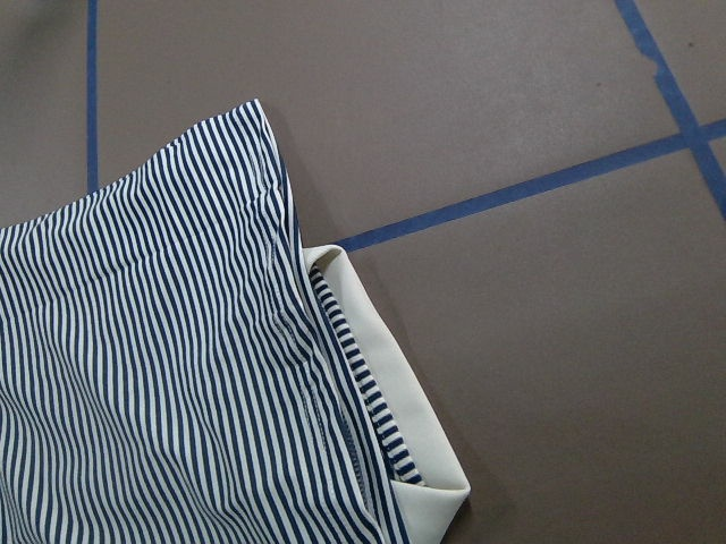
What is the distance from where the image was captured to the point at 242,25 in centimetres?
41.8

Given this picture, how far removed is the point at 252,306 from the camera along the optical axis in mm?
323

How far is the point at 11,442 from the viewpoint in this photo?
35.0cm

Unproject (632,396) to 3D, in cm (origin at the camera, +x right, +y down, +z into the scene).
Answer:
(13.1, 6.2, 25.7)

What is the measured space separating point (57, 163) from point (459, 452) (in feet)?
1.26

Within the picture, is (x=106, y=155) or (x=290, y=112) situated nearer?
(x=290, y=112)

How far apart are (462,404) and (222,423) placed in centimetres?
13.4

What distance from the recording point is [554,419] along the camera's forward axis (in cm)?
26.4

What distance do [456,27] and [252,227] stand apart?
0.634 ft

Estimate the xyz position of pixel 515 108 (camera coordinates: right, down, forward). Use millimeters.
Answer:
(93, -100, 324)

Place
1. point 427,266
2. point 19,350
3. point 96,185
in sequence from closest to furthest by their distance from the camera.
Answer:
point 427,266
point 19,350
point 96,185

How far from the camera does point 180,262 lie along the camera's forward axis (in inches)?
13.72

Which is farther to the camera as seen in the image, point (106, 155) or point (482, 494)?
point (106, 155)

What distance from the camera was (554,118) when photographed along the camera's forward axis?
31.5 cm

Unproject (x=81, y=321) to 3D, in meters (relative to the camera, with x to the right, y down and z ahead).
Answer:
(-0.196, 0.035, 0.363)

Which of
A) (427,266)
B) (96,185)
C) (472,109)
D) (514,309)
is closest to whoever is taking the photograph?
(514,309)

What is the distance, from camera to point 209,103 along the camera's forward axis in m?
0.40

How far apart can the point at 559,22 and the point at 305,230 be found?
0.690 feet

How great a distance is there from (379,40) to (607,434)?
11.46 inches

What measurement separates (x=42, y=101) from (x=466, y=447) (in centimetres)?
45.4

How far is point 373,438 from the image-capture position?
0.27 m

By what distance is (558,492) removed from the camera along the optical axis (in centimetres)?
25.3

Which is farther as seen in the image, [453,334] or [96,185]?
[96,185]
